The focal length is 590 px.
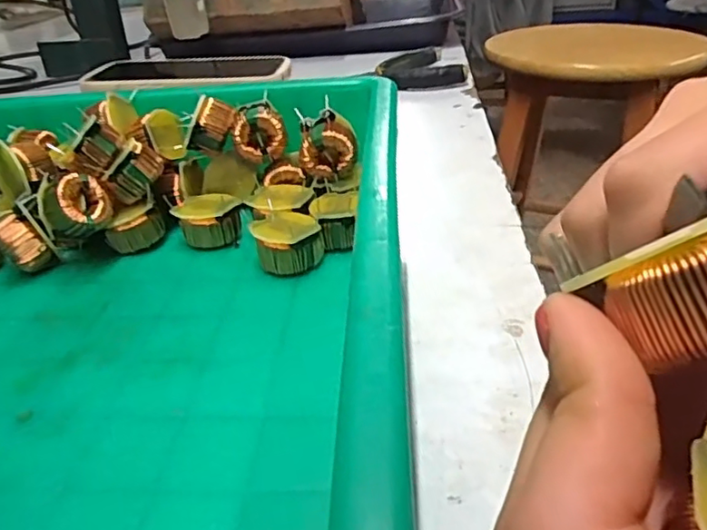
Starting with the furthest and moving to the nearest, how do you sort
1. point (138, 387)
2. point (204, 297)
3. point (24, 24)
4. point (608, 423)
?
point (24, 24)
point (204, 297)
point (138, 387)
point (608, 423)

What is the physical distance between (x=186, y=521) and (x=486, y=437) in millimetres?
87

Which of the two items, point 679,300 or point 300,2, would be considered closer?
point 679,300

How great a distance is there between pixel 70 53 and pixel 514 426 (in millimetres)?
676

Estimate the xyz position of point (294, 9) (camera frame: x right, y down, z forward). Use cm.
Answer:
(-6.1, -26.3, 60.5)

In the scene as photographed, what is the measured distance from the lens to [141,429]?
7.07 inches

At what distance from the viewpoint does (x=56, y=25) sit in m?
1.213

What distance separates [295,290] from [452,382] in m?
0.080

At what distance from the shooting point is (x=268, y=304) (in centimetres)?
23.7

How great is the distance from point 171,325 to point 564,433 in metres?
0.179

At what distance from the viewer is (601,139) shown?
2.279m

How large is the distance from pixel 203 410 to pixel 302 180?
139 mm

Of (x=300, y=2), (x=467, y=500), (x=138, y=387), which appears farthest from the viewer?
(x=300, y=2)

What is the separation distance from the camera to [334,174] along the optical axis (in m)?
0.287

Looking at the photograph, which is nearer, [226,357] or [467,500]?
[467,500]

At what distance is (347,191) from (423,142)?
143mm

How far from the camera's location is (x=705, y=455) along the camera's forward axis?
0.085 m

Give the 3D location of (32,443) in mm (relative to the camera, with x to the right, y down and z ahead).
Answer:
(-98, 55, 176)

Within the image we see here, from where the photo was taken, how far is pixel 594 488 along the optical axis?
0.240 feet

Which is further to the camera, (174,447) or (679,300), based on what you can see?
(174,447)

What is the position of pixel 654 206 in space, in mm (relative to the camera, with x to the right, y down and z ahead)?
(67, -13, 134)

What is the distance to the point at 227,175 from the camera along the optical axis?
0.305 metres

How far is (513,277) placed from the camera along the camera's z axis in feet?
0.807
